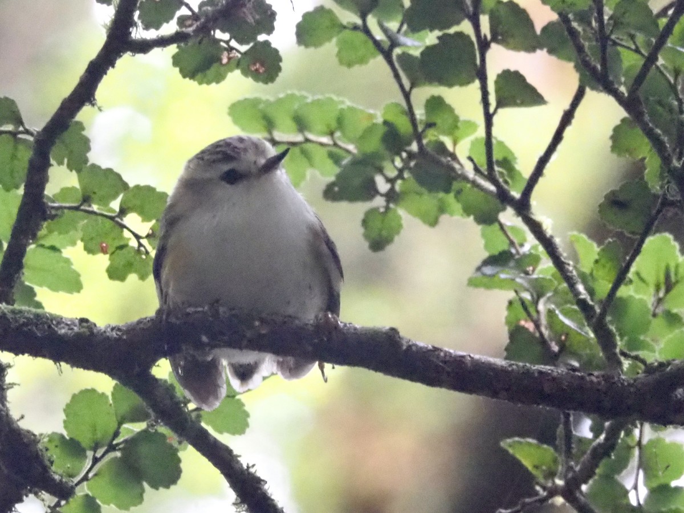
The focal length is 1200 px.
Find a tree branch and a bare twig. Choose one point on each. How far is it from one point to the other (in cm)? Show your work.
Tree branch: at (551, 147), depth ≈ 28.7 cm
Bare twig: at (630, 260), depth ≈ 27.5 cm
Difference across the image ≈ 3.1 cm
Depth difference = 28.7 - 27.5 = 1.2 cm
Total distance = √(difference across the image² + depth difference²) = √(3.1² + 1.2²) = 3.3 cm
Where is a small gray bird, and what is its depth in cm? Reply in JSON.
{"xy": [241, 259], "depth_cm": 31.7}
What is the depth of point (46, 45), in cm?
43.8
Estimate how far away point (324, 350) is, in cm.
28.0
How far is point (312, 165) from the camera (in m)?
0.340
